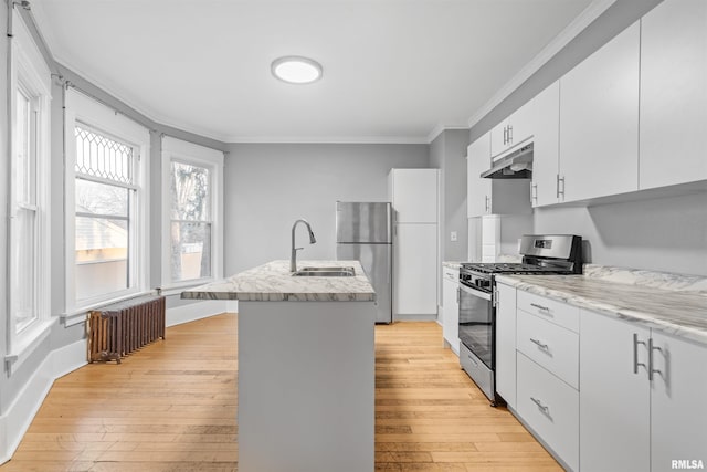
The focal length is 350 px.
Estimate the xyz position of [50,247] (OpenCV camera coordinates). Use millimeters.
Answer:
(-2378, 87, 2734)

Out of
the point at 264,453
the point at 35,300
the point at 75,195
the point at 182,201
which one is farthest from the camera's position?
the point at 182,201

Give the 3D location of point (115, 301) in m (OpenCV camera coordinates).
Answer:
(-2.43, 0.66, 3.56)

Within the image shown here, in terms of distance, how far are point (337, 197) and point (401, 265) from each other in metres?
1.43

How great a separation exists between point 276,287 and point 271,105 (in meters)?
2.95

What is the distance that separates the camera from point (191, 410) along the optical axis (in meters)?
2.32

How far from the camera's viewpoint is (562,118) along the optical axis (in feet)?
7.09

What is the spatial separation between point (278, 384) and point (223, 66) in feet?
8.90

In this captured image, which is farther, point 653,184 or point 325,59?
point 325,59

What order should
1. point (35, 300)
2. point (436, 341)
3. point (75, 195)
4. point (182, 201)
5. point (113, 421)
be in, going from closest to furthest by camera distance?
point (113, 421) < point (35, 300) < point (75, 195) < point (436, 341) < point (182, 201)

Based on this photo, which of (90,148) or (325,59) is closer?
(325,59)

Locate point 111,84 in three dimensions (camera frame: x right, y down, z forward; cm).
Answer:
(-236, -147, 339)

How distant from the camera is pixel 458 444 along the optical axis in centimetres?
194

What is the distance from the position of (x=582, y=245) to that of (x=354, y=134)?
339 centimetres

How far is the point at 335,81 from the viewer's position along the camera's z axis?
3.27m

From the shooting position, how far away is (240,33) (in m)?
2.51

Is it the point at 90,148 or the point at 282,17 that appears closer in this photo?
the point at 282,17

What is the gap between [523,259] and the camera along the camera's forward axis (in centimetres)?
306

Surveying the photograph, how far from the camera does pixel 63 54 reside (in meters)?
2.86

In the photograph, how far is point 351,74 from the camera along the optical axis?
3135 mm

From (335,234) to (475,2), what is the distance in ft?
11.5

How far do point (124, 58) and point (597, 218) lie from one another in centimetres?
382

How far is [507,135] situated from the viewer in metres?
2.90
